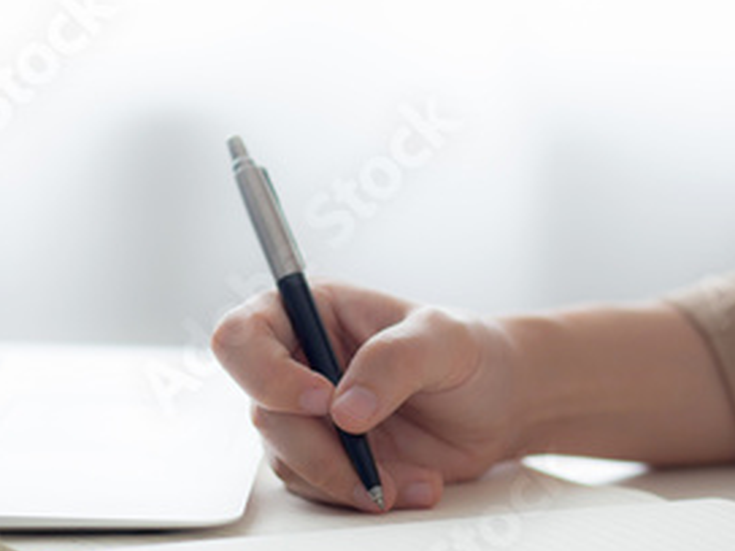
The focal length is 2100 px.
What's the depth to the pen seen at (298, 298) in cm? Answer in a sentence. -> From the lens, the pen seen at (298, 298) is about 69.3cm away.
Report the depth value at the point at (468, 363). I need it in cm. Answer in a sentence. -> The picture puts the point at (468, 363) at a depth of 70.9cm.
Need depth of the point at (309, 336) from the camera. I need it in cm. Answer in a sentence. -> The point at (309, 336) sits 69.3cm from the camera.
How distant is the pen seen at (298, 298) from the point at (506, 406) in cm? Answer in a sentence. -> Measured in 3D, the distance from the point at (506, 406) to the pen seen at (298, 298) is 8.8cm.
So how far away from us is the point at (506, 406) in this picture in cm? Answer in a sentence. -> In this image, the depth of the point at (506, 406) is roughly 72.8cm.
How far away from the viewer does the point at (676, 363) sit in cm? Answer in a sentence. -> From the lens, the point at (676, 363) is about 76.4cm away.
